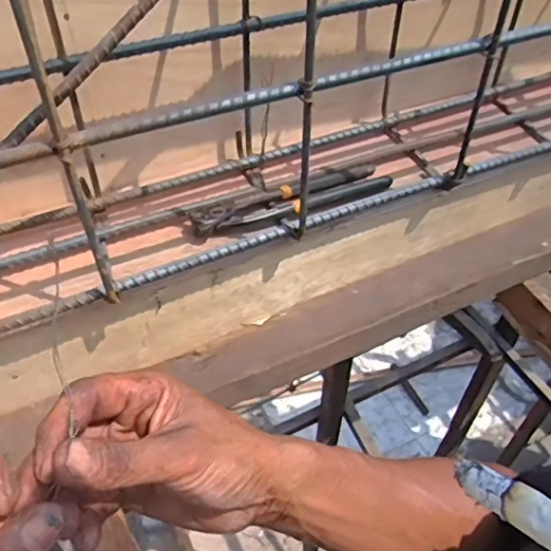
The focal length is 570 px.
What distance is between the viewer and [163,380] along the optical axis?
31.5 cm

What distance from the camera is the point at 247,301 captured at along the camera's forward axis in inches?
24.56

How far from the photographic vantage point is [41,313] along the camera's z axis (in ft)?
1.560

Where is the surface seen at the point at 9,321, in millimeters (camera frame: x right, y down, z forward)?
(-217, 38, 466)

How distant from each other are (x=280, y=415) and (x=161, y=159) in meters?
1.136

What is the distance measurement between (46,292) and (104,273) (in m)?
0.094

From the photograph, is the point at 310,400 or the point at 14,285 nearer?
the point at 14,285

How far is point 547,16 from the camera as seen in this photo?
0.773 m

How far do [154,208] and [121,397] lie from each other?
33.8cm

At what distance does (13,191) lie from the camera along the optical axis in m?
0.575

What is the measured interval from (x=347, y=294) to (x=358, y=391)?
1076mm

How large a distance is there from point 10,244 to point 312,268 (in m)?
0.311

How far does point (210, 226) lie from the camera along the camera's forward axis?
0.549m

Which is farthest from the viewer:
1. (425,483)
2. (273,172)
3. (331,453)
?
(273,172)

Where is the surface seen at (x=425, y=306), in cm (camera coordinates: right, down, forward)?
(17.8, 3.7, 67.7)

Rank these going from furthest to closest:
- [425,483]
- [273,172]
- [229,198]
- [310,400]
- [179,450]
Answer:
[310,400], [273,172], [229,198], [425,483], [179,450]

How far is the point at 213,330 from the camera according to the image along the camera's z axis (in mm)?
637

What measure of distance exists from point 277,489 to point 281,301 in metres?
0.341

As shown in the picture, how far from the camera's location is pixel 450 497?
390 mm

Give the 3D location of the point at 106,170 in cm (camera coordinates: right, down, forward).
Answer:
(-17.5, -10.9, 59.2)

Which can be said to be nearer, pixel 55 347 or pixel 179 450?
pixel 179 450

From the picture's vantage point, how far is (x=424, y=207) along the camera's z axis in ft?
2.139

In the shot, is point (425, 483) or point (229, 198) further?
point (229, 198)
